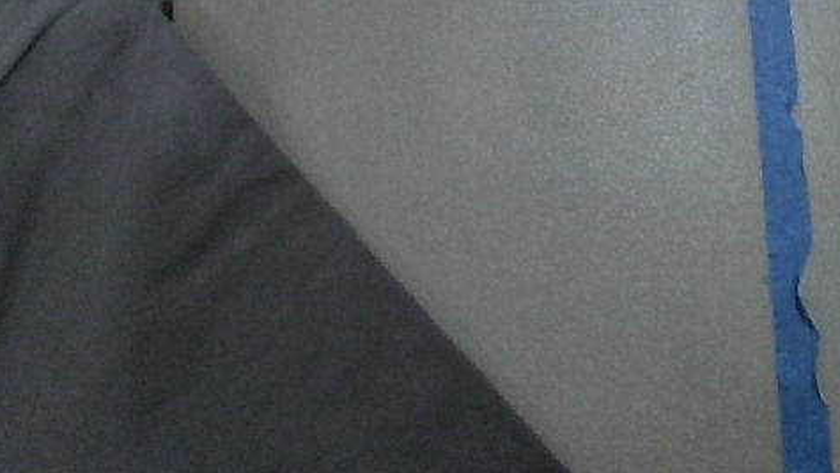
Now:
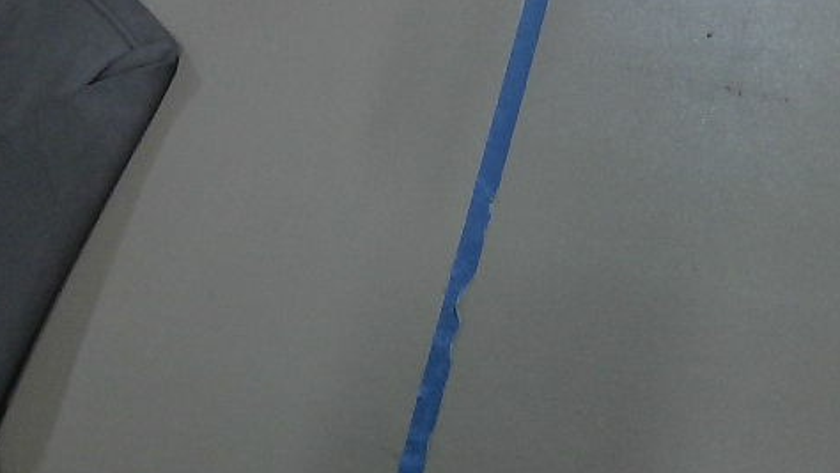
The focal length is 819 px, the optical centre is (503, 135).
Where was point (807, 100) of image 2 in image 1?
out of view
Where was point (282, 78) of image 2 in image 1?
out of view
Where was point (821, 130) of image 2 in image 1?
out of view
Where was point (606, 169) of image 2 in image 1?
out of view
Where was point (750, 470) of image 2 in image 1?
out of view
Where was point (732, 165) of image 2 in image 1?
out of view
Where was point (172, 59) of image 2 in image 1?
out of view
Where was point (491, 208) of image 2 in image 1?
[797, 121]
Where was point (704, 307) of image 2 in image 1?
out of view
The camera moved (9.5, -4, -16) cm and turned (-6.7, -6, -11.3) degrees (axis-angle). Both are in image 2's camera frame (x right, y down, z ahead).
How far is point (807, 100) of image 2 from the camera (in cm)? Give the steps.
In image 1: out of view, so can't triangulate
Depth by eye ≈ 34.2 cm
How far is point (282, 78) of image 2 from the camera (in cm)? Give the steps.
In image 1: out of view, so can't triangulate
Depth by eye ≈ 36.8 cm
